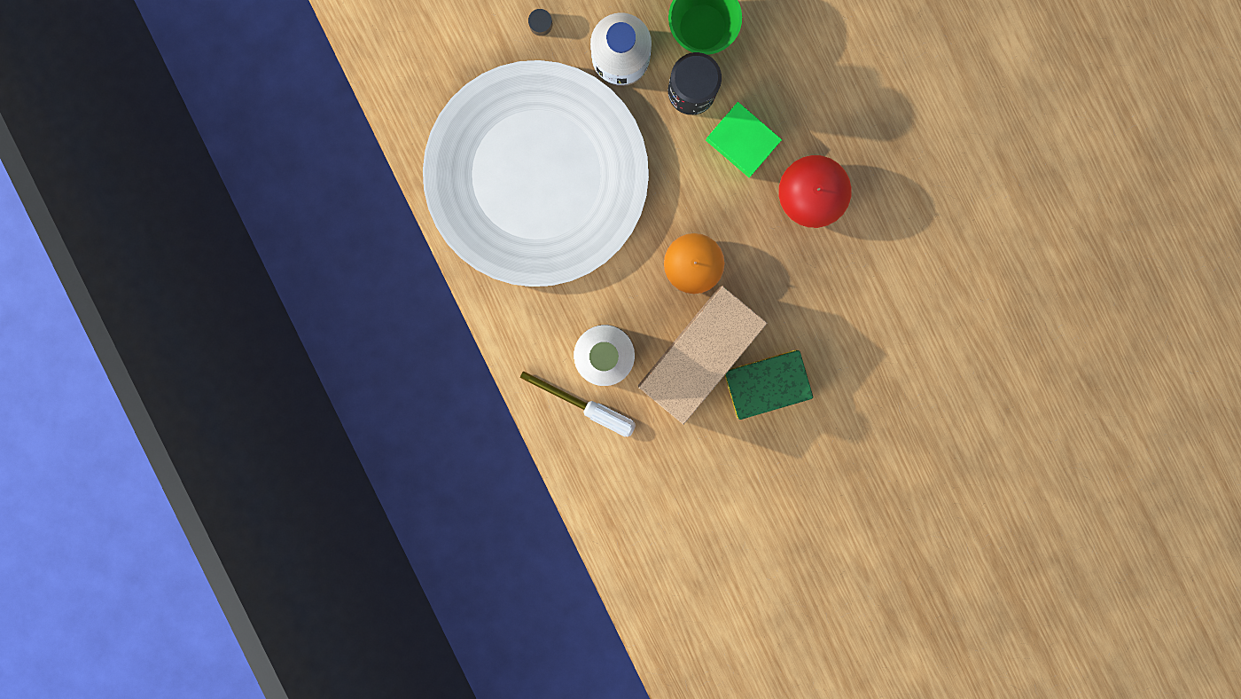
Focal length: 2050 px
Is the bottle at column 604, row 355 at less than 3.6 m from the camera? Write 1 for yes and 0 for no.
1
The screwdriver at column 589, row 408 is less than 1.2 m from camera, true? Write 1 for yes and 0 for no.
0
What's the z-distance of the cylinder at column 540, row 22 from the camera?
2.23 m
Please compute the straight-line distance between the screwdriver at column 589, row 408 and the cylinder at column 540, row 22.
0.42 m
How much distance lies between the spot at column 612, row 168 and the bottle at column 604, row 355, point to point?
0.26 m
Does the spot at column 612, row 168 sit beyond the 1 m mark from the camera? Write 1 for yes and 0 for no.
1
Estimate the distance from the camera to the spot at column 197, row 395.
2.28 m
